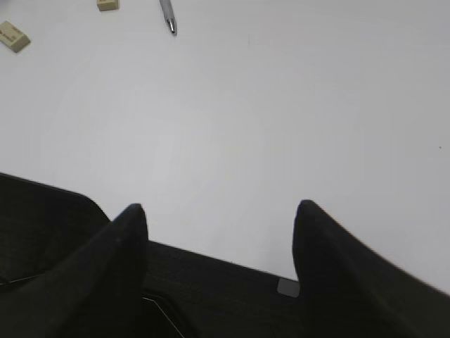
Compared with panning right, does panning the camera left carry more or less chance of the yellow eraser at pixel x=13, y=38 blocking the middle of the view?
Answer: more
To keep clear of the yellow eraser, should the operator jog the gripper to the right or left, as seen in the camera image?
Answer: right
